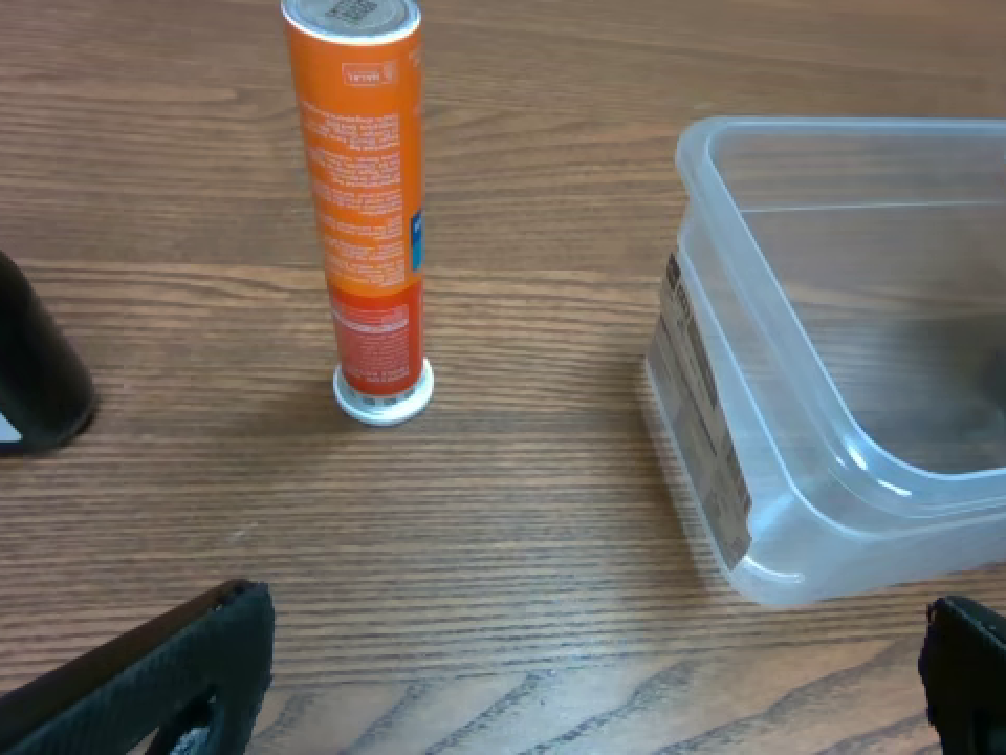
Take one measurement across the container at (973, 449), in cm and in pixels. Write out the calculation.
Real size: about 15.7 cm
Edges: (891, 121), (987, 561)
Size in pixels = sqrt((987 - 891)^2 + (561 - 121)^2) = 450 px
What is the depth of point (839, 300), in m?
0.316
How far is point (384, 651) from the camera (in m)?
0.192
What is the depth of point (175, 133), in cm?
30.4
